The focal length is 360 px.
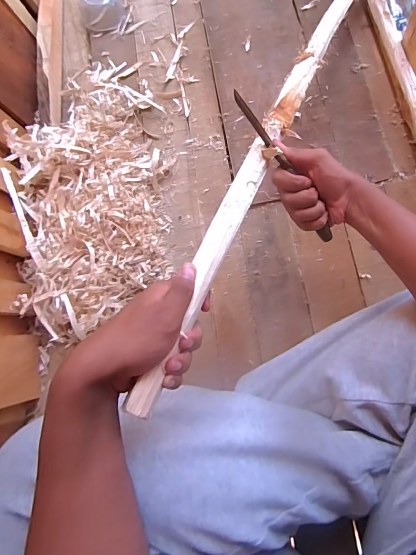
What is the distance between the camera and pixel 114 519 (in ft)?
1.074

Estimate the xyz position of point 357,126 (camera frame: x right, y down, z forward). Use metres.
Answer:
(0.269, -0.270, 0.571)

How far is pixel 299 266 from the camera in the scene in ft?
1.878

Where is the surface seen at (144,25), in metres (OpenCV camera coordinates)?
(-0.134, -0.535, 0.696)

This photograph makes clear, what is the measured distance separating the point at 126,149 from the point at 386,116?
0.476 meters

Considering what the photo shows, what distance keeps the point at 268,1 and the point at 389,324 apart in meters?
0.676

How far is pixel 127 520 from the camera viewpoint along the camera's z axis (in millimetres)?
339

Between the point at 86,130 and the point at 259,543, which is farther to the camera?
the point at 86,130

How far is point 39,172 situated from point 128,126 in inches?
6.86

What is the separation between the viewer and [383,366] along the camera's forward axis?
405mm

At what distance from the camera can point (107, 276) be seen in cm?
59.0

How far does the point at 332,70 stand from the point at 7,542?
2.507 ft

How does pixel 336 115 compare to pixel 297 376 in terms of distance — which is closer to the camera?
pixel 297 376

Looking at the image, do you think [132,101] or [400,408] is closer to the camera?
[400,408]

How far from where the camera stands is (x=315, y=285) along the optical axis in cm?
56.9

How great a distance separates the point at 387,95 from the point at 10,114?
67.7 centimetres

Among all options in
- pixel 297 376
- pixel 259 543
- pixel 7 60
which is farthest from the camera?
pixel 7 60

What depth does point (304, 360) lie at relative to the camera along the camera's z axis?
0.482 meters

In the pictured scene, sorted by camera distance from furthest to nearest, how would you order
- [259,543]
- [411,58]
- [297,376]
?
[411,58] → [297,376] → [259,543]

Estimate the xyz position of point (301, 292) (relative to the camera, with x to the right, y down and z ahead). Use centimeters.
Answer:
(15.3, 1.9, 56.9)

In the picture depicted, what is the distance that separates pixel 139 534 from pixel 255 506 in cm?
10.8

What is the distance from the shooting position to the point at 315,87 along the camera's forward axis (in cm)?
59.9

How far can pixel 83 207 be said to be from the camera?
606mm
